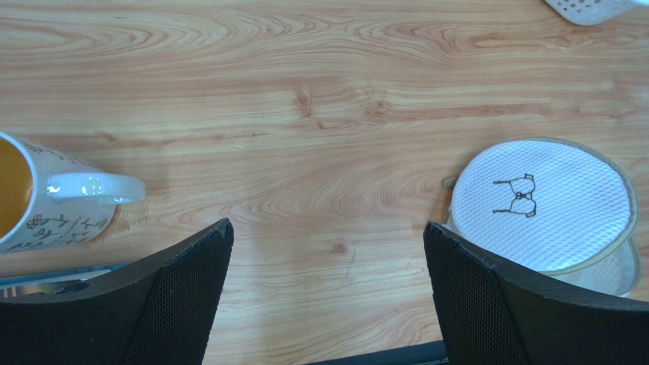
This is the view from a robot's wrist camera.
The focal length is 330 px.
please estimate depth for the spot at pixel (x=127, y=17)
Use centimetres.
I'd say 36.2 cm.
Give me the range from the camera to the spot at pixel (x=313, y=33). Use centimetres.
It's roughly 39.4 cm from the lens.
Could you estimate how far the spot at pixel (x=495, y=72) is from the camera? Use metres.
About 0.427 m from the camera.
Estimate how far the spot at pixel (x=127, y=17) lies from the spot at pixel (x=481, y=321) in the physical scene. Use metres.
Approximately 0.442 m.
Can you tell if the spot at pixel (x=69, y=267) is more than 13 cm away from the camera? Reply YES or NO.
YES
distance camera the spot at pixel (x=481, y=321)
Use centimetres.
Maybe 9.2 cm.
